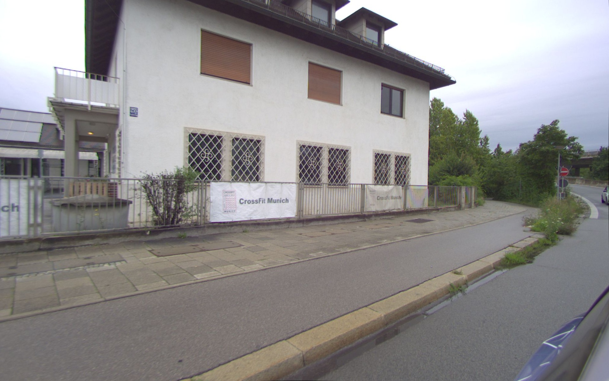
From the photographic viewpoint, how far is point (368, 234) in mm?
7859

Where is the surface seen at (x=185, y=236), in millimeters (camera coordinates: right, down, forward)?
(-2433, 1009, 6673)

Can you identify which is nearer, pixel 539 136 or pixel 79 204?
pixel 79 204

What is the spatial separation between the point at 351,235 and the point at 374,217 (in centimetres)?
363

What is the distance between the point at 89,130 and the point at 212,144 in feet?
22.1

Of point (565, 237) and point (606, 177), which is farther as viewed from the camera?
point (606, 177)

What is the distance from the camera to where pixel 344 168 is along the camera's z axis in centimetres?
1342

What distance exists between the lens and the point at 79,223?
5.71 meters

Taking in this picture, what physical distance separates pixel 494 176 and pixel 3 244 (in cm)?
7050

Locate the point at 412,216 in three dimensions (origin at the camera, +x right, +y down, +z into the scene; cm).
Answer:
(438, 109, 1232)

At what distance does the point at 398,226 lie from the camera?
927cm

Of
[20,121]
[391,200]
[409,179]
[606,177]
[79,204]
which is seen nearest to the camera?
[79,204]

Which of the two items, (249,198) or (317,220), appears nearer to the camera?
(249,198)

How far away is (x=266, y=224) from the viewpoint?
805cm

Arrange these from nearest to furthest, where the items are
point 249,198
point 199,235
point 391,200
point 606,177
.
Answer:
point 199,235 → point 249,198 → point 391,200 → point 606,177

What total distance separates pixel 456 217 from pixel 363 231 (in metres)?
5.75

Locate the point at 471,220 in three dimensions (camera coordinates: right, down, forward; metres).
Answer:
(6.00, 1.15, 11.02)

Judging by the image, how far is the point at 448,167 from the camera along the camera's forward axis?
21.1 metres

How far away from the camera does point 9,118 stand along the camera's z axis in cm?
3482

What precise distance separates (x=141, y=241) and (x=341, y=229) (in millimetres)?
4839

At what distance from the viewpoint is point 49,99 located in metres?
9.06

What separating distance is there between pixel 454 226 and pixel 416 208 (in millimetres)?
6352

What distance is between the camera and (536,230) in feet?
32.3
